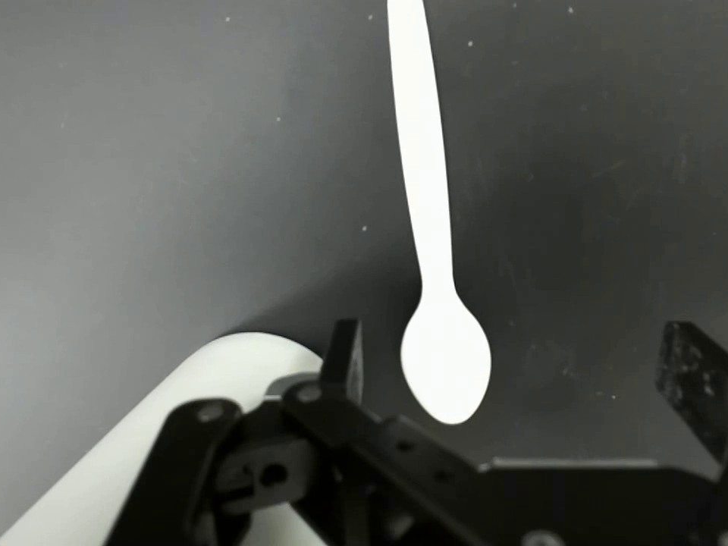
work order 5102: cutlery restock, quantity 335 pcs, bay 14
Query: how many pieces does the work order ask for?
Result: it asks for 335 pcs.
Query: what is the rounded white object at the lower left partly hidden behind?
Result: part of the black gripper
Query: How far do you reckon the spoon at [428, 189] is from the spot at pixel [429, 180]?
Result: 0.1 inches.
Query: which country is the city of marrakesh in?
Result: marrakesh is in morocco.
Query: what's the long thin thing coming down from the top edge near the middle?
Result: it's a plain white spoon.
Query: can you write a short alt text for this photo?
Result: a robot gripper hovers over a dark surface with a few white items on it.
